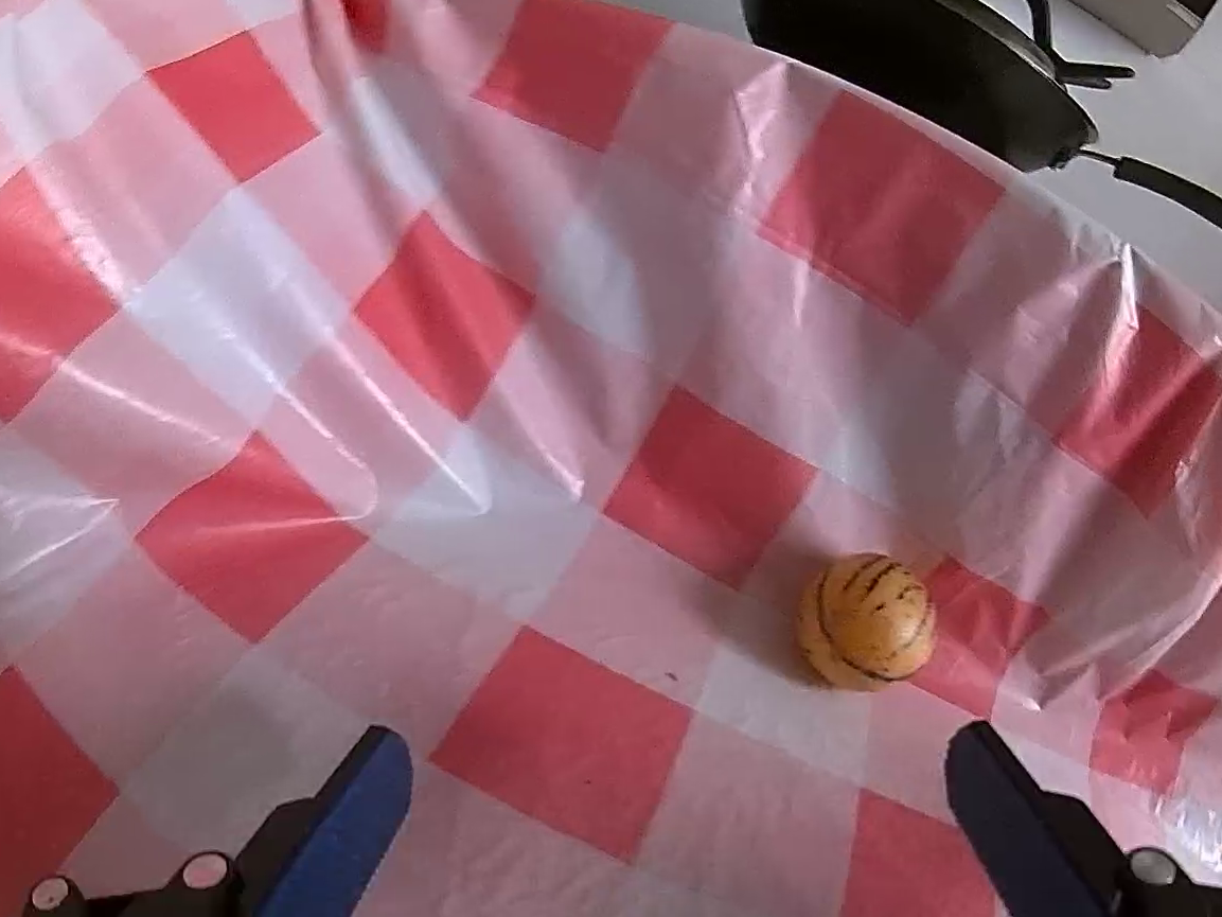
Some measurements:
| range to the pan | 12.3 inches. |
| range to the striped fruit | 7.5 inches. |
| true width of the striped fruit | 1.8 inches. |
